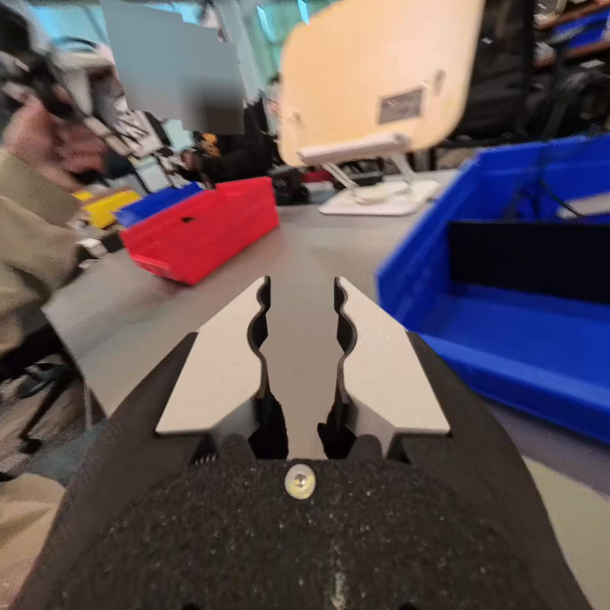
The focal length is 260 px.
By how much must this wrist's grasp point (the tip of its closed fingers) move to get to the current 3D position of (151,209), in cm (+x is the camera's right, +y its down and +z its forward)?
(-55.5, -33.0, 77.5)

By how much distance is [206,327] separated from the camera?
95mm

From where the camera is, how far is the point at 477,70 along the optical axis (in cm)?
131.1

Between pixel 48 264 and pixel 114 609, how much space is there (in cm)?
46.3

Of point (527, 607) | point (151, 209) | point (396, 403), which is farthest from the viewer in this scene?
point (151, 209)

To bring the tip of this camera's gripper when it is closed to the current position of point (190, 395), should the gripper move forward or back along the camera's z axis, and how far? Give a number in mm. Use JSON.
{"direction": "back", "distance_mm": 81}

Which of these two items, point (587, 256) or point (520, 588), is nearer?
point (520, 588)

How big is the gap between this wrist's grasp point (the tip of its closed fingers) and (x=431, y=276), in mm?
166

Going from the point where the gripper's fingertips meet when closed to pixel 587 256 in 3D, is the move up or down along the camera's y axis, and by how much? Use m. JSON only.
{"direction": "up", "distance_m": 0.025}

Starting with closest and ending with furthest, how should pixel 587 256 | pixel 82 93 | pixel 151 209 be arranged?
pixel 587 256, pixel 82 93, pixel 151 209

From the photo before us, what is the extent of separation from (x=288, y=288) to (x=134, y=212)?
2.659ft

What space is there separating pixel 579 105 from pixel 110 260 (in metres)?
2.571

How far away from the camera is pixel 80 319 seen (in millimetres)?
520

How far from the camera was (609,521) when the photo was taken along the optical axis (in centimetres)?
13.5

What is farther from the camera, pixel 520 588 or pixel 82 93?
pixel 82 93

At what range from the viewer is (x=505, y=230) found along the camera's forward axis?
0.768 feet

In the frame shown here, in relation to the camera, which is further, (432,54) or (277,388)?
(432,54)

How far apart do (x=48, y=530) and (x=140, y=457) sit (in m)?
0.311

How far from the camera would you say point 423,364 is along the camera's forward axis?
0.080 metres

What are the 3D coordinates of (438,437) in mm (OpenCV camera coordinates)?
(32, 32, 61)

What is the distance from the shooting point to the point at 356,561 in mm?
40

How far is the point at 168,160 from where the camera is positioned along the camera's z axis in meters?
1.480

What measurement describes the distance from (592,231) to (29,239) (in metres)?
0.598

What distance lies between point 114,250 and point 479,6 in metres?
1.086

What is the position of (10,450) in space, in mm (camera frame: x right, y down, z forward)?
(-1419, 698, 1232)

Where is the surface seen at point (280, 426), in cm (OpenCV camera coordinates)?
(-2.1, 10.6, 22.2)

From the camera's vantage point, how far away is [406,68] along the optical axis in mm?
382
